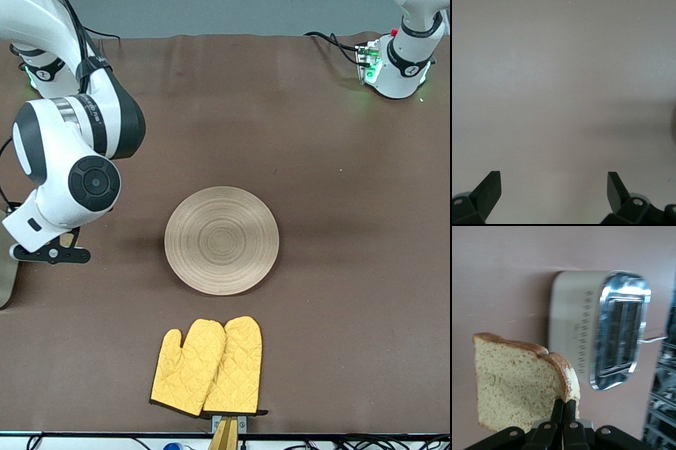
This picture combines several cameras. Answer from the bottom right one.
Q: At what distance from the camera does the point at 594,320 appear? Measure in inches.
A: Roughly 13.7 inches.
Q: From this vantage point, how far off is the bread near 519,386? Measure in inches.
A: I'd estimate 7.0 inches.
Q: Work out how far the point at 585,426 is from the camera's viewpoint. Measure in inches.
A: The depth is 4.8 inches.
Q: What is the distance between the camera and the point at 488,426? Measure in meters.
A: Approximately 0.199 meters.
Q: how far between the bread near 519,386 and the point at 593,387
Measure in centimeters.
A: It comes to 23.7 centimeters.
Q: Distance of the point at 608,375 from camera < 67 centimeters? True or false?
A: True
